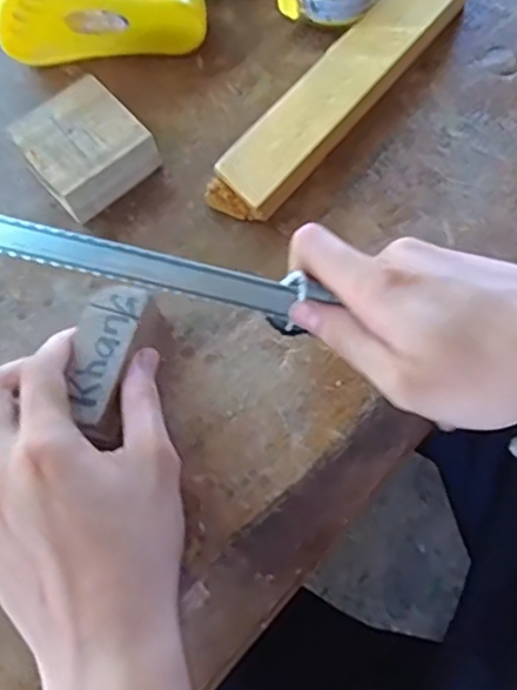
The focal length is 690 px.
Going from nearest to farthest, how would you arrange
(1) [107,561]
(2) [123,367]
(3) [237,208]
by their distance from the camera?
(1) [107,561], (2) [123,367], (3) [237,208]

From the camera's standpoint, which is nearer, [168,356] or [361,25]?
[168,356]

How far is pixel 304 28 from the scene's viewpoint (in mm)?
434

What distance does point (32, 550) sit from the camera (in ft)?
0.950

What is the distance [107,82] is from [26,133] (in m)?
0.071

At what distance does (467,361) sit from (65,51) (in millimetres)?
315

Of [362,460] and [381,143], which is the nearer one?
[362,460]

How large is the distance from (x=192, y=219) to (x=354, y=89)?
12.2 cm

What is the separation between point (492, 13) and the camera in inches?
17.13

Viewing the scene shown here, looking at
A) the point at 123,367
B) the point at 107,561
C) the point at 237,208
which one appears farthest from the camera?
the point at 237,208

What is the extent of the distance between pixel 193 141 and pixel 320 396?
17.5 centimetres

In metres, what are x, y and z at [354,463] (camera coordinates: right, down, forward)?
(0.050, 0.060, 0.364)

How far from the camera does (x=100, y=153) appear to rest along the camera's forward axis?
376 millimetres

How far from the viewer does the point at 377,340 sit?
0.288 metres

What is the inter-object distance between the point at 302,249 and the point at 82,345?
119 mm

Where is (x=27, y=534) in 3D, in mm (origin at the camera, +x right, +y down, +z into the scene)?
(-90, 73, 290)

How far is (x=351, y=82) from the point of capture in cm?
39.7

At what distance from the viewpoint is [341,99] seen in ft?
1.286

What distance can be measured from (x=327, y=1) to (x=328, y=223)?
14.7 cm

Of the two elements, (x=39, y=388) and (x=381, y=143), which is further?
(x=381, y=143)

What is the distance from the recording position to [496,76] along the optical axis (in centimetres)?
41.8

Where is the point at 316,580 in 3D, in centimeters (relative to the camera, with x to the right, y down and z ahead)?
(8.2, 32.1, 99.9)

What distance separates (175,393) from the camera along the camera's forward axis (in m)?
0.365
